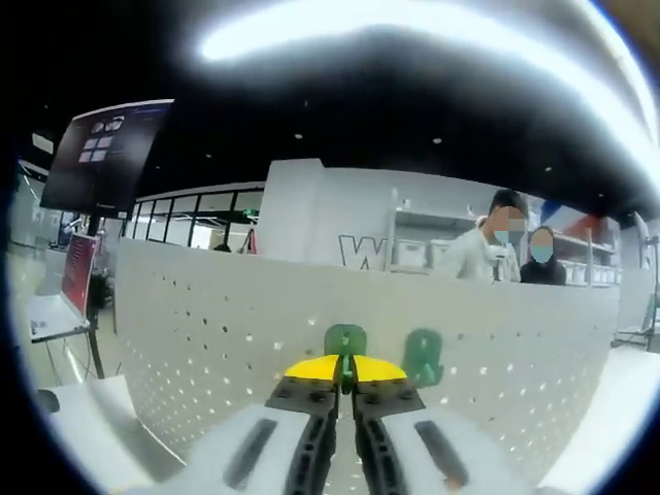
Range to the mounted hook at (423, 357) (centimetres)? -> Maybe 12.7cm.
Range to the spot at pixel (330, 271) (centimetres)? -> Maybe 14.6cm.
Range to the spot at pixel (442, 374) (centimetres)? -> Maybe 12.3cm.
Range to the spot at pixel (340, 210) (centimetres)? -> Maybe 281.0cm.
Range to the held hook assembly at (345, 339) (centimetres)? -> Maybe 12.0cm.
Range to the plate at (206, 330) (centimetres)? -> Maybe 15.9cm.
